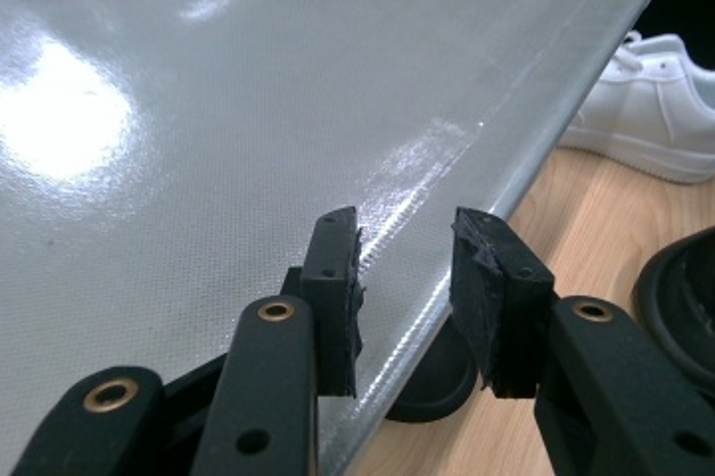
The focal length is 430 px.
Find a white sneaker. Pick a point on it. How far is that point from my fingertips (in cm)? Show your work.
Where the fingertips would meet: pixel (402, 245), depth: about 11.2 cm
White sneaker: pixel (668, 114), depth: about 38.3 cm
Forward = object depth - fingertip depth = 38.3 - 11.2 = 27.1 cm
Right of the fingertips: about 26.3 cm
Down from the fingertips: about -11.4 cm
Total distance = sqrt(forward^2 + right^2 + down^2) = sqrt(27.1^2 + 26.3^2 + (-11.4)^2) = 39.4 cm
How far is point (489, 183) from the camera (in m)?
0.155
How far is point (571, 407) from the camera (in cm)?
7.1
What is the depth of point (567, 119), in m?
0.174
